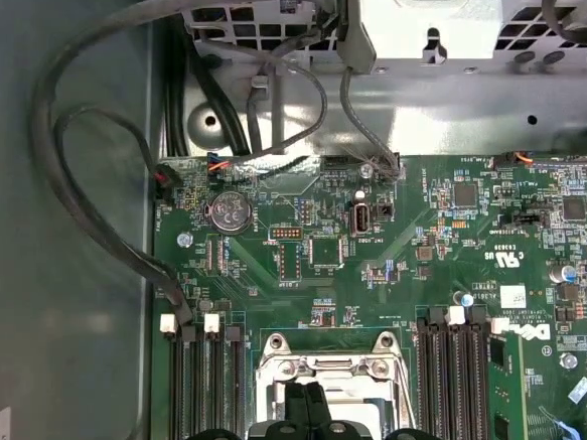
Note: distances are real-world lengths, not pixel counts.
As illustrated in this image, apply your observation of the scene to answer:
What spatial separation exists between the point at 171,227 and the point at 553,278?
0.650ft

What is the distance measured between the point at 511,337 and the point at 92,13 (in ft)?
0.71

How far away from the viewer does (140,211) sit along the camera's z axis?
192 mm

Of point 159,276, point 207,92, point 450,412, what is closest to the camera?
point 159,276

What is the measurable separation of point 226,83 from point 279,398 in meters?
0.17

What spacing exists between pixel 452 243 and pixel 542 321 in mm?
60

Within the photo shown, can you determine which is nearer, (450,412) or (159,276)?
(159,276)

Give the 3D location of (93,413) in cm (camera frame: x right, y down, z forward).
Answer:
(-7.4, 7.1, 14.2)

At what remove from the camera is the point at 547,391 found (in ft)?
0.65

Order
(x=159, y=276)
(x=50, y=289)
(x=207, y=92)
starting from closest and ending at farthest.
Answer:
(x=50, y=289), (x=159, y=276), (x=207, y=92)

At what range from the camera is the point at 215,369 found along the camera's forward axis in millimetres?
192

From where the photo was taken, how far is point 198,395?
0.19 metres

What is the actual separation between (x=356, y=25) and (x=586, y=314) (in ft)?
0.60

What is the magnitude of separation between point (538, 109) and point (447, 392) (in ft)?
0.54

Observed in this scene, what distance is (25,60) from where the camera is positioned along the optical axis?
110mm

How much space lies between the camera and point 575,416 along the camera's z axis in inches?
7.69

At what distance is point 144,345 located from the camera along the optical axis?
19.0 cm

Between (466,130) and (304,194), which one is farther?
(466,130)

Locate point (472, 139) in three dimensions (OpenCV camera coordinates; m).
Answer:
(0.101, -0.046, 0.227)

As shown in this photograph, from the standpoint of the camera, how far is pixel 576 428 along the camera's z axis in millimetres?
195

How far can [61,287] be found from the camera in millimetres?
123

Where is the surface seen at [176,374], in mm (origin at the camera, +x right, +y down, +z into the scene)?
(-58, 76, 192)

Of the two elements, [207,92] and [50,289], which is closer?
[50,289]
